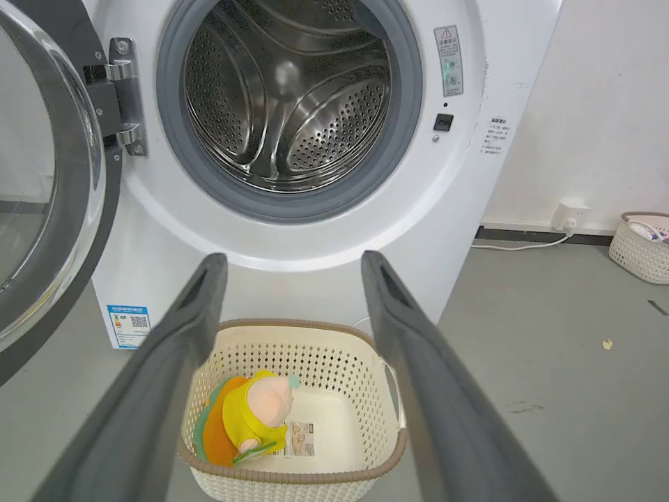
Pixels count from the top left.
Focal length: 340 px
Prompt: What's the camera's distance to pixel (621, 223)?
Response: about 47.8 inches

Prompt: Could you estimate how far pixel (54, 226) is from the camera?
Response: about 12.4 inches

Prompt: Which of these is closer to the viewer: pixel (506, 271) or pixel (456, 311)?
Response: pixel (456, 311)

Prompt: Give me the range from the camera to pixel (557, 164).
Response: about 43.6 inches

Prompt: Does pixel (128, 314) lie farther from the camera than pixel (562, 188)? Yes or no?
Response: no

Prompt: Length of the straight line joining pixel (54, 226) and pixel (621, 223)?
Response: about 60.9 inches

